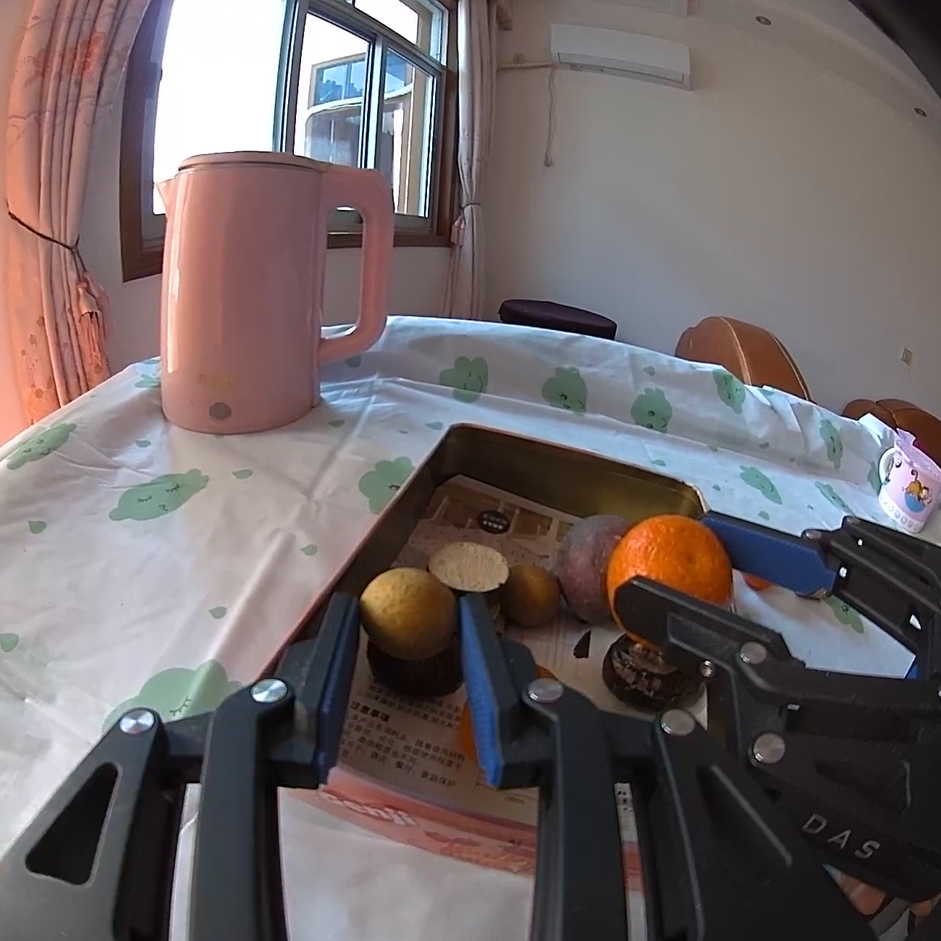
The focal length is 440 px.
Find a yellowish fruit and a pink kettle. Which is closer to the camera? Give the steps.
Yellowish fruit: at (405, 606), depth: about 11.2 cm
Pink kettle: at (245, 250), depth: about 26.1 cm
Depths: 11.2 < 26.1
Closer to the camera: yellowish fruit
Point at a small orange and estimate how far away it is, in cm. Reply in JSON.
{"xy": [679, 554], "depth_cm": 11.7}
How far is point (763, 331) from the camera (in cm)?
113.5
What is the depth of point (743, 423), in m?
0.369
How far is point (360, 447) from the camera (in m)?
0.309
